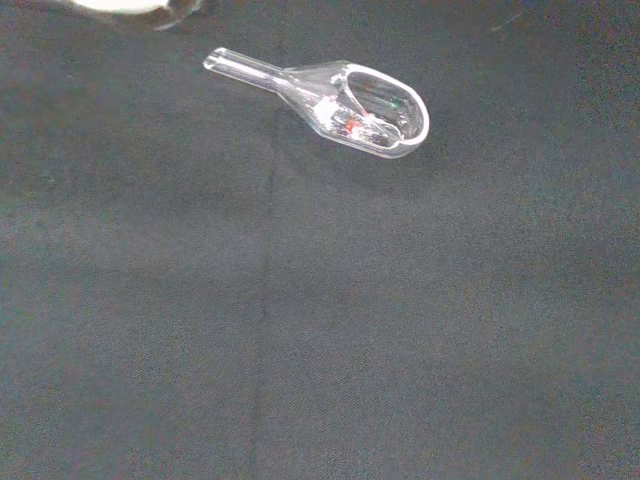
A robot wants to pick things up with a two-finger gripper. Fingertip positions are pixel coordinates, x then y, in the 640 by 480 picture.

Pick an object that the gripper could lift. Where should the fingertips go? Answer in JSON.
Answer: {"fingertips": [[334, 55], [364, 181]]}

